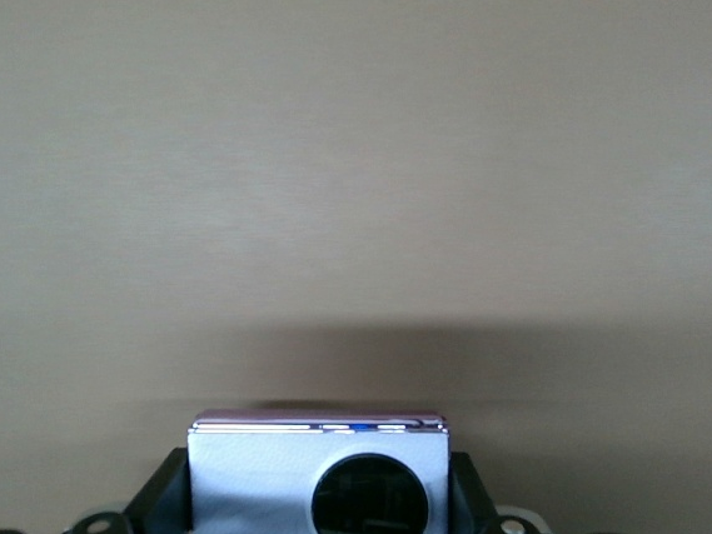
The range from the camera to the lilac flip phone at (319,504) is 13.3 cm.
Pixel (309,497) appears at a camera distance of 13.3 cm.
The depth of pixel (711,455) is 17.8 cm.
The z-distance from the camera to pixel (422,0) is 17.7 cm.
